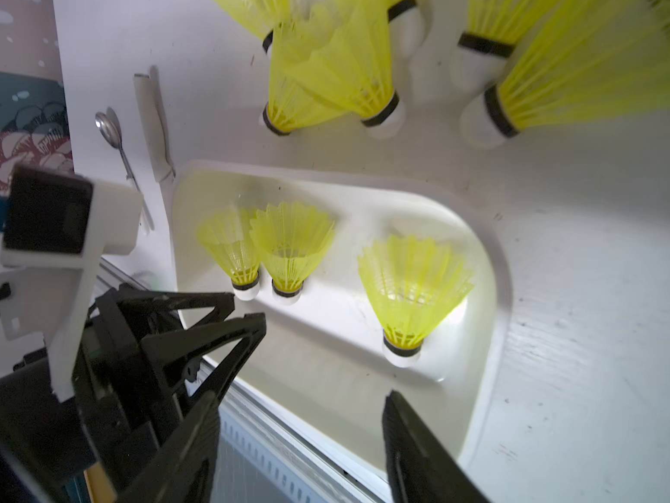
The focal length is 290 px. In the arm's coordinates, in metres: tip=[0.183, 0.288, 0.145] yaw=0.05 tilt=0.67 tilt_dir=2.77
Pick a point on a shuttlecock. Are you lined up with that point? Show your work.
Shuttlecock: pixel (414, 273)
Going straight down, the gripper lands at: (401, 296)
Offset right in the image: about 0.005 m
Offset up in the image: about 0.014 m
Image right, in the arm's axes = (cos(yaw), sin(yaw)) = (cos(0.05), sin(0.05)) = (0.999, 0.050)
Image up, in the arm's axes = (-sin(yaw), cos(yaw)) = (-0.050, 0.999)
Move = offset right * image right + offset up * image up = 0.005 * (0.999, 0.050) + 0.014 * (-0.050, 0.999) = (0.004, 0.014) m
New position = tip + move = (0.183, 0.288) + (0.004, 0.014) = (0.187, 0.302) m
Length of the move = sqrt(0.004^2 + 0.014^2) = 0.015 m
Lined up (within 0.02 m)? 0.015 < 0.02, so yes
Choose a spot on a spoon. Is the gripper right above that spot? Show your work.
Spoon: pixel (111, 132)
Going straight down, the gripper lands at: (401, 296)
Offset right in the image: about -0.399 m
Offset up in the image: about 0.122 m
Image right, in the arm's axes = (cos(yaw), sin(yaw)) = (cos(0.05), sin(0.05)) = (0.999, 0.050)
Image up, in the arm's axes = (-sin(yaw), cos(yaw)) = (-0.050, 0.999)
Move = offset right * image right + offset up * image up = -0.399 * (0.999, 0.050) + 0.122 * (-0.050, 0.999) = (-0.405, 0.102) m
New position = tip + move = (0.183, 0.288) + (-0.405, 0.102) = (-0.222, 0.390) m
Length of the move = sqrt((-0.405)^2 + 0.102^2) = 0.418 m
Lined up (within 0.02 m)? 0.418 >= 0.02, so no
